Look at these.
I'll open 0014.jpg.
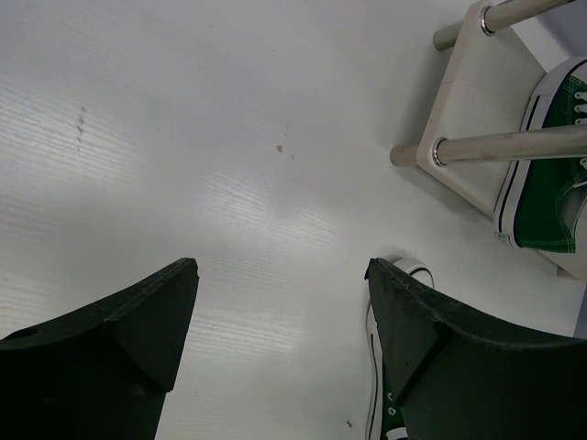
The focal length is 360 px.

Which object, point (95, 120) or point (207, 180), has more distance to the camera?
point (207, 180)
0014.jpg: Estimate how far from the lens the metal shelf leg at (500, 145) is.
310 mm
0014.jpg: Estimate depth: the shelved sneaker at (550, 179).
400 mm
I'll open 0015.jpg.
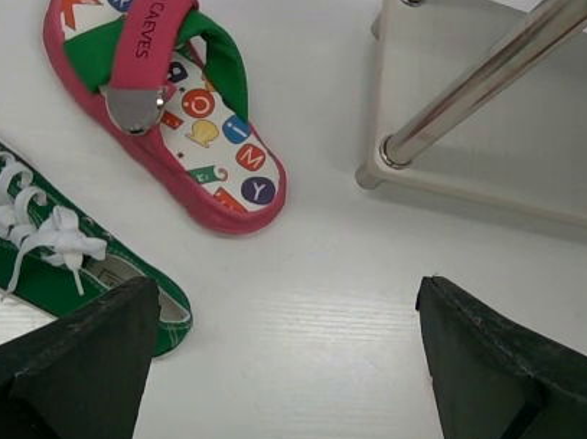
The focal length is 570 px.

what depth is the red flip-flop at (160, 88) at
404 mm
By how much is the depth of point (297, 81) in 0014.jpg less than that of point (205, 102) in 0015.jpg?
103 mm
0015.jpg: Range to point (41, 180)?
401 mm
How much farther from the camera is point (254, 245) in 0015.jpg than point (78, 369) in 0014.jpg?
406 mm
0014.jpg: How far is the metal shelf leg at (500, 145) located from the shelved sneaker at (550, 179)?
143 mm
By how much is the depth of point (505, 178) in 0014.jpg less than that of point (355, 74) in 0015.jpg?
115 mm
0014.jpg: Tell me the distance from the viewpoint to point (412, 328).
93 mm
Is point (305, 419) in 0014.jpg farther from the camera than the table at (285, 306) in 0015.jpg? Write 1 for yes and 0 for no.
0
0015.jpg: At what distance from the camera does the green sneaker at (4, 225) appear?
362 mm
